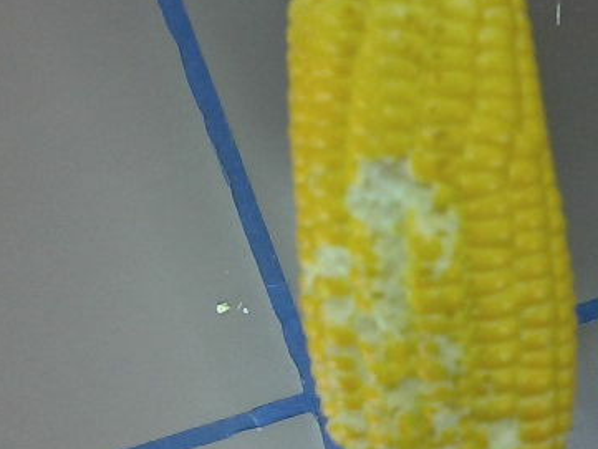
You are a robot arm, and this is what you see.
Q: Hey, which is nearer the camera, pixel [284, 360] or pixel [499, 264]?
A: pixel [499, 264]
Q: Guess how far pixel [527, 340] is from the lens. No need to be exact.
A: 12 cm
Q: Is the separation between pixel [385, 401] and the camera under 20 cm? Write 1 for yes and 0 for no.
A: 1
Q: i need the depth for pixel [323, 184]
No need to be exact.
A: 12 cm
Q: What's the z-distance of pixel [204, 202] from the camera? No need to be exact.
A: 35 cm
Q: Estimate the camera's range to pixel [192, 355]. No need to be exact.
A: 37 cm
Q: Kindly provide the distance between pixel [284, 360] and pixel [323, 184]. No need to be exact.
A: 25 cm
